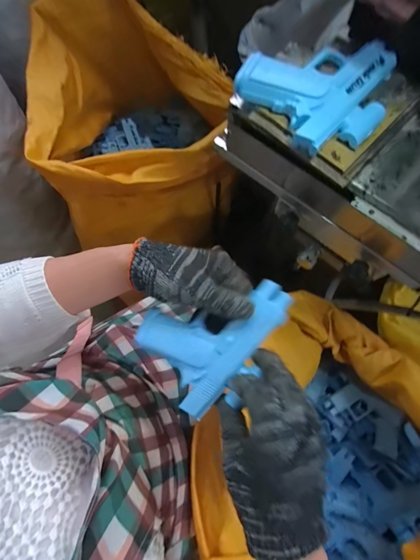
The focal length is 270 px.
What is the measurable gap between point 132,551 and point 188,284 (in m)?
0.213

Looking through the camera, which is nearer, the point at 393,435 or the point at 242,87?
the point at 242,87

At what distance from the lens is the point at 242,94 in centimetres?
25.3

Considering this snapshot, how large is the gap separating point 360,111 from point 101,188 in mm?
413

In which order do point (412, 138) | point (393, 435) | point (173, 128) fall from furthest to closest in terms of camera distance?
point (173, 128) > point (393, 435) > point (412, 138)

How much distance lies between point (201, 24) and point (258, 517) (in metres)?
1.377

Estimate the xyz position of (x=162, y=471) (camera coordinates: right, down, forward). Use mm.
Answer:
(-58, 234, 333)

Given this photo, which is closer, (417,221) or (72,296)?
(417,221)

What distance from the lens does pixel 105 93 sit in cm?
75.4

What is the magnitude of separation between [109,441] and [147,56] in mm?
881

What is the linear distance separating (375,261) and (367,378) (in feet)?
0.913

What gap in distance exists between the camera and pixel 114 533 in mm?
212

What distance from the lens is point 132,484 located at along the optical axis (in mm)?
265

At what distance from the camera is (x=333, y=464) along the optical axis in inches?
21.26

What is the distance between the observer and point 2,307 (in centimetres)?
26.5

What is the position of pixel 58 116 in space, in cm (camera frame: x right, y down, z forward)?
(-29.0, -31.3, 52.1)

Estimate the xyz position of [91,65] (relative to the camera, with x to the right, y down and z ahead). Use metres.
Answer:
(-0.297, -0.537, 0.681)

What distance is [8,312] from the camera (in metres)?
0.268

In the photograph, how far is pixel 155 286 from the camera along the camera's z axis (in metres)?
0.243

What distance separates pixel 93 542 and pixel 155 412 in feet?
0.601

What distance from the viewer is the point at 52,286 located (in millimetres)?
271

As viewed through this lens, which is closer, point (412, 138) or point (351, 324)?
point (412, 138)

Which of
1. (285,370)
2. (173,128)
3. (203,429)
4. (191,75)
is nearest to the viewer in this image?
(285,370)
